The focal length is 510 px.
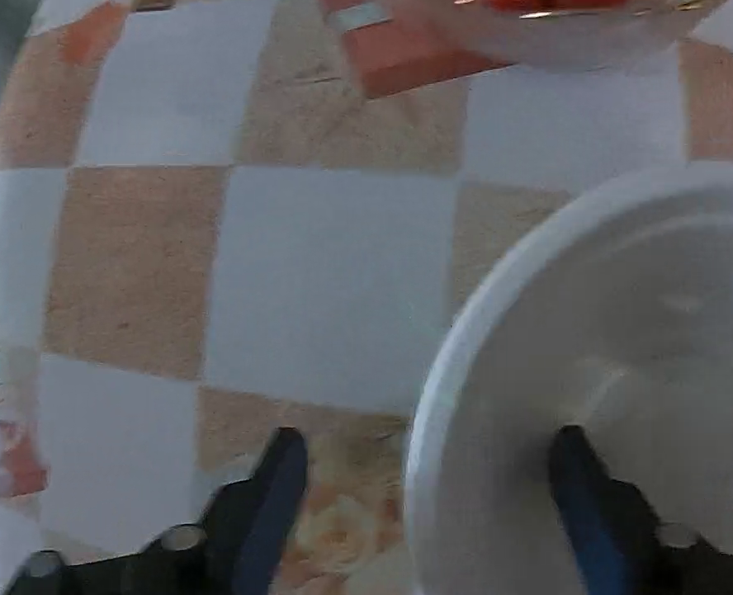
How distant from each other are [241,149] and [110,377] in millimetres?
70

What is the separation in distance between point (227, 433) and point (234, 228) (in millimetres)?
50

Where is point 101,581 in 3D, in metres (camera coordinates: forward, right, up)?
(0.068, -0.046, -0.047)

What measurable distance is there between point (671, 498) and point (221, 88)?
15.6cm

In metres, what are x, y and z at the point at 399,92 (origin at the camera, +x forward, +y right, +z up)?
(0.120, 0.007, 0.051)

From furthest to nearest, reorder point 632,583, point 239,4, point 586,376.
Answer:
point 239,4
point 586,376
point 632,583

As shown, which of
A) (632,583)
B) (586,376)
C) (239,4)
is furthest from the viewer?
(239,4)

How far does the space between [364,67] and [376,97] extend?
0.01m

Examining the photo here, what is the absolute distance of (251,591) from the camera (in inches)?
2.84

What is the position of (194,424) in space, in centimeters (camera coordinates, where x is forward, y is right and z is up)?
(11.9, -4.4, -3.1)

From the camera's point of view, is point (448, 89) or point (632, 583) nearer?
point (632, 583)

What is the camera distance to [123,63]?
0.449 feet

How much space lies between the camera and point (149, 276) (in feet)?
0.41

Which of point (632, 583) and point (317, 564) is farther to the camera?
point (317, 564)

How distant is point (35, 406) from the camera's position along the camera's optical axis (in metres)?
0.13

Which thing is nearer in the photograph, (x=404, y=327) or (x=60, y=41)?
(x=404, y=327)

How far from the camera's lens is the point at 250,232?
0.12 meters

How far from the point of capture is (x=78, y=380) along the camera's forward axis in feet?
0.42

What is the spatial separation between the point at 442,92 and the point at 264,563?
111 mm

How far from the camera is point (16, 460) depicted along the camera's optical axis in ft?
0.42

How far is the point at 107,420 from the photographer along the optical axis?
0.407 ft

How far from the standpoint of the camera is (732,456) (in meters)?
0.10

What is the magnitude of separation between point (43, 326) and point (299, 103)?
0.324 feet
